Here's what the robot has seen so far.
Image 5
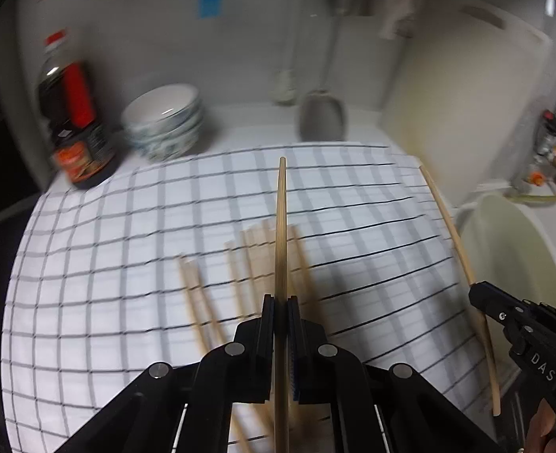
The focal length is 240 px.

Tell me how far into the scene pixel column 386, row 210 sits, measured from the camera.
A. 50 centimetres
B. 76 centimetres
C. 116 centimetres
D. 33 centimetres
D. 33 centimetres
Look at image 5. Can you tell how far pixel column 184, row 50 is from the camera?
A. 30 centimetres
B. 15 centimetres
A. 30 centimetres
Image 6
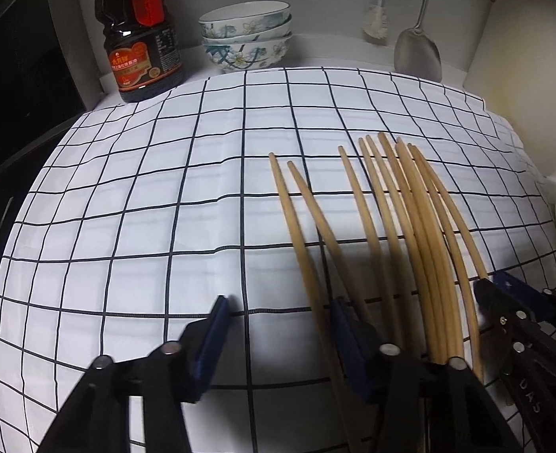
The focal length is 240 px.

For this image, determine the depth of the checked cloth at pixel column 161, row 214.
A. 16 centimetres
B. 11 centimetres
A. 16 centimetres
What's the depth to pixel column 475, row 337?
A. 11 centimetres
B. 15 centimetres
A. 11 centimetres
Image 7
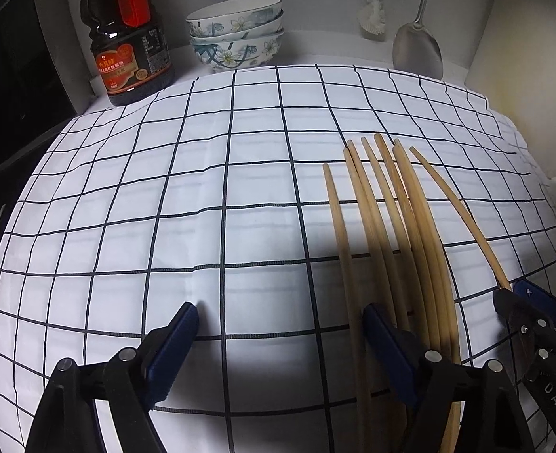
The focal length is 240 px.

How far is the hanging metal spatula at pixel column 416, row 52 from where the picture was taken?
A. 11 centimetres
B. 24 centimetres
B. 24 centimetres
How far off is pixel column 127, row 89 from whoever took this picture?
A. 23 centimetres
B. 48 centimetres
A. 23 centimetres
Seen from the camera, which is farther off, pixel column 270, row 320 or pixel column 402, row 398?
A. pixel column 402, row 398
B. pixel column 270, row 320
B. pixel column 270, row 320
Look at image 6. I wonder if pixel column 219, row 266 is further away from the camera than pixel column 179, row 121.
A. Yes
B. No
B. No
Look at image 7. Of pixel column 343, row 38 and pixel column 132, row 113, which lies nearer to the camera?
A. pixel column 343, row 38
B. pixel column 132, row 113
B. pixel column 132, row 113
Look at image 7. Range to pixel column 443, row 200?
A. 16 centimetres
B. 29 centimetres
A. 16 centimetres
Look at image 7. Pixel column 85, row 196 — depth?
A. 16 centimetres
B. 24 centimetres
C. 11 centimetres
A. 16 centimetres
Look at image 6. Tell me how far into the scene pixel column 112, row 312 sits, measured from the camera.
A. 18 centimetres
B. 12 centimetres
B. 12 centimetres
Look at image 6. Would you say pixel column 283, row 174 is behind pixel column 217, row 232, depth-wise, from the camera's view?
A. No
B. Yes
B. Yes
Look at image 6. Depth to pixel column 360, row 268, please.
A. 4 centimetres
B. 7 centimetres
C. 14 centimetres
C. 14 centimetres
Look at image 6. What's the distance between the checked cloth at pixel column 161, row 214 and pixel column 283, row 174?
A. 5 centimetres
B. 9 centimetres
B. 9 centimetres
